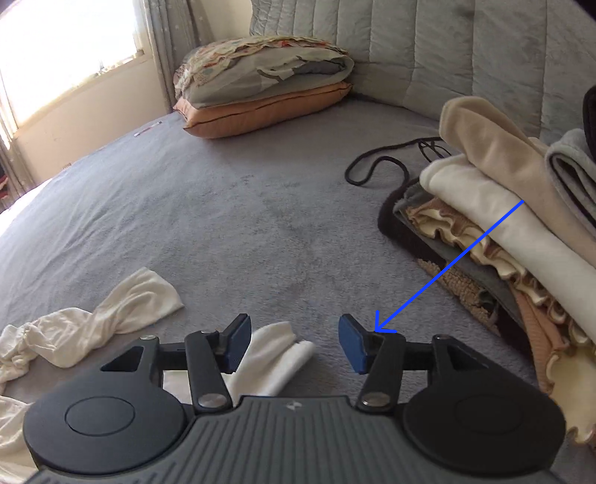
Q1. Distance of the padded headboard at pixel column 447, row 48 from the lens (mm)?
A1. I'd say 342 millimeters.

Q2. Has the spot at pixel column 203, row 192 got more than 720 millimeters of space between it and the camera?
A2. Nope

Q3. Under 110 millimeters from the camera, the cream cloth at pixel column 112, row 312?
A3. Nope

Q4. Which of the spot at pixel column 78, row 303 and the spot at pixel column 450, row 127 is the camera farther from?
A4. The spot at pixel column 78, row 303 is deeper.

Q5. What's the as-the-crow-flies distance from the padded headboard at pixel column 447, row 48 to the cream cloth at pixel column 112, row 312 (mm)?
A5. Looks like 652 millimeters.

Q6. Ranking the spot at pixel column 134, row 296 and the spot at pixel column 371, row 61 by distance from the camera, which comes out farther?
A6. The spot at pixel column 371, row 61, it's more distant.

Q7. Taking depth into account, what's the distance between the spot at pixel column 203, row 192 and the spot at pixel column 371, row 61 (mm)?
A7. 490 millimeters or so.

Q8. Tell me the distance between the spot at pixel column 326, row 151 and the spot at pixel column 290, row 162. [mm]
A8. Roughly 65 millimeters.

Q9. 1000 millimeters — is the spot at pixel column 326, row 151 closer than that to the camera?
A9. Yep

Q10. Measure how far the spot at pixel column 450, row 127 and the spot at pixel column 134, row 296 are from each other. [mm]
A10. approx 342 millimeters

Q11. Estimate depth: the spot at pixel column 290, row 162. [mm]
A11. Depth: 424 millimeters.

